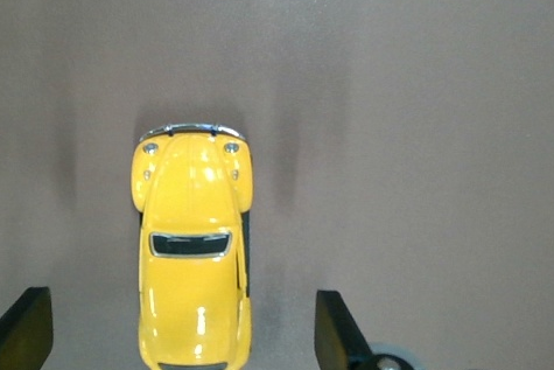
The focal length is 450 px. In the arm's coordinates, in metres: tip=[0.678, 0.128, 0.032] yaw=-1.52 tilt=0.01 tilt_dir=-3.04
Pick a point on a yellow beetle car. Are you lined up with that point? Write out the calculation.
Yellow beetle car: at (191, 257)
Spot straight below the gripper: (187, 300)
Gap right in the picture: about 0.002 m
Gap up in the picture: about 0.017 m
Picture right, in the arm's axes = (cos(yaw), sin(yaw)) = (cos(-1.52), sin(-1.52)) = (0.051, -0.999)
Picture up, in the arm's axes = (-sin(yaw), cos(yaw)) = (0.999, 0.051)
Move = gap right * picture right + gap up * picture up = 0.002 * (0.051, -0.999) + 0.017 * (0.999, 0.051) = (0.017, -0.001) m
Goal = tip + move = (0.678, 0.128) + (0.017, -0.001) = (0.695, 0.127) m
Length of the move = sqrt(0.017^2 + (-0.001)^2) = 0.017 m
Lined up (within 0.02 m)? 0.017 < 0.02, so yes
